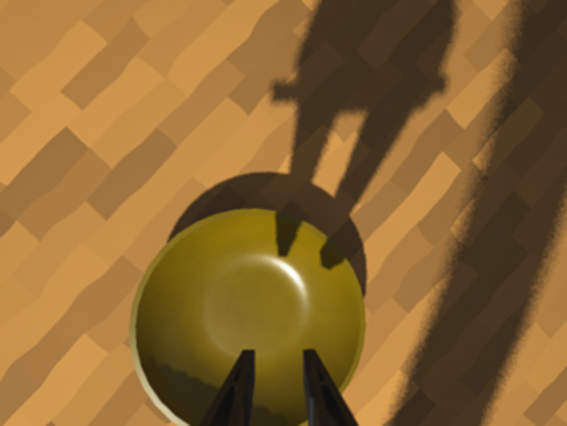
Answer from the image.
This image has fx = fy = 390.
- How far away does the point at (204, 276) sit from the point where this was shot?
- about 22.2 cm
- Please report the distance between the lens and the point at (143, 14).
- about 22.3 cm
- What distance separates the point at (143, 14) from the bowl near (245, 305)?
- about 17.8 cm
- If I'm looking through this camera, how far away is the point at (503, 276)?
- about 25.1 cm
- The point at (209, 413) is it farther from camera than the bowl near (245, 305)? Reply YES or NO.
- NO
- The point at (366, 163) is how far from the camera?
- about 24.0 cm
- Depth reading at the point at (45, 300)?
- about 21.5 cm
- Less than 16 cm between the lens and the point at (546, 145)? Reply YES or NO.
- NO
